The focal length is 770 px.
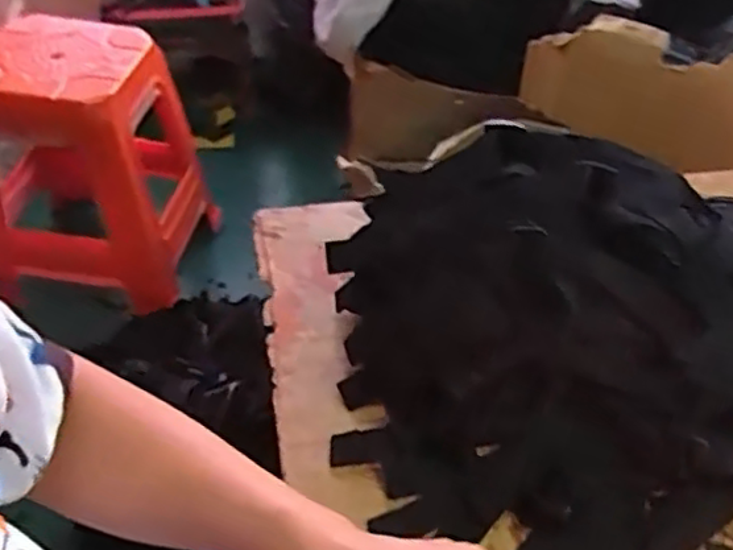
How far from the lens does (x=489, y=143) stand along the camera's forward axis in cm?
59.4

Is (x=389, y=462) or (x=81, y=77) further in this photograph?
(x=81, y=77)

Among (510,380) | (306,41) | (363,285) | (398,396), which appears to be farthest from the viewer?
(306,41)

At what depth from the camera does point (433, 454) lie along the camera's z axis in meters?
0.535

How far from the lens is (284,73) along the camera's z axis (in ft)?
6.609

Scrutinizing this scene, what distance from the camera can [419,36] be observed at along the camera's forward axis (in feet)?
5.390

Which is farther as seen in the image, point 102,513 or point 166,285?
point 166,285

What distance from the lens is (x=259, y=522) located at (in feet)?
1.275

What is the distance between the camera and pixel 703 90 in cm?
124.4

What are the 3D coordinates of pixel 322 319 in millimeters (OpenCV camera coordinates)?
(-35, 38, 643)

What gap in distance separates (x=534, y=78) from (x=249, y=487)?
124.2cm

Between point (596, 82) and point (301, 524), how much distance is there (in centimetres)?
118.8

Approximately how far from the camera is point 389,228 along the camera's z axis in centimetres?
61.5

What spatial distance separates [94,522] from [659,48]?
122.3cm

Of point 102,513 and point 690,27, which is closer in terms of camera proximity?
point 102,513

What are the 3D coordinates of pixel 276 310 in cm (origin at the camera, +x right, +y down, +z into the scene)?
(-7.3, 3.1, 65.2)

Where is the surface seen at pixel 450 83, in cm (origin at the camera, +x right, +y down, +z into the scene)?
(18.4, -40.7, 167.4)

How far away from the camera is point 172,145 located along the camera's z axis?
1.616 m

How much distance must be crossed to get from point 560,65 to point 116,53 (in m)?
0.776

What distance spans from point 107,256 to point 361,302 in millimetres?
949

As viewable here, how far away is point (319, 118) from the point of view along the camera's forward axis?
1.993 m

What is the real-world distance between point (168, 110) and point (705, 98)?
0.995 metres

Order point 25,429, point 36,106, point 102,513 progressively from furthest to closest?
point 36,106, point 102,513, point 25,429
